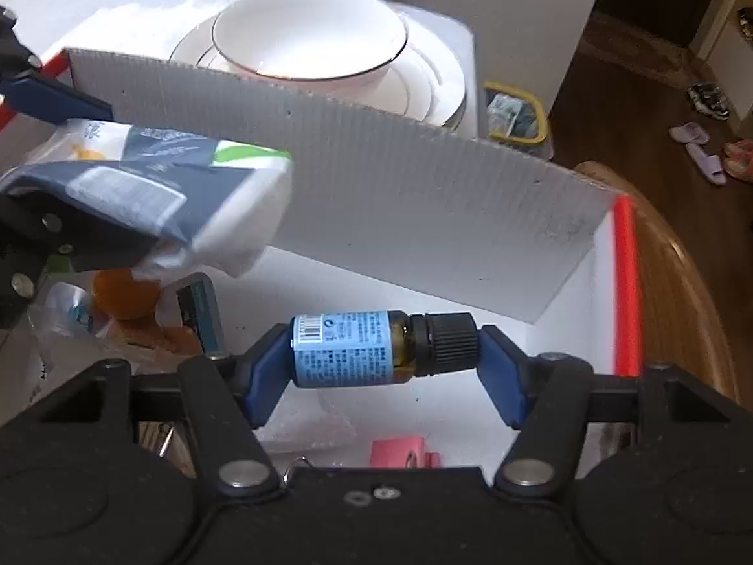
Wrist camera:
Question: Please estimate the real-world length of the small amber bottle at (x=346, y=347), taking its longest visible dimension. (in millimetres) A rough figure will do. Reply in plain English.
Answer: Roughly 54 mm at its longest.

Question: Edge to edge, how wide is the small amber bottle at (x=346, y=347), in millimetres? A rough figure will do. Reply in plain English.
Answer: I'd estimate 21 mm.

Question: What's the range from the camera to the small amber bottle at (x=346, y=347), in millimetres? A rough figure will do. Reply in plain English.
Answer: 134 mm, roughly.

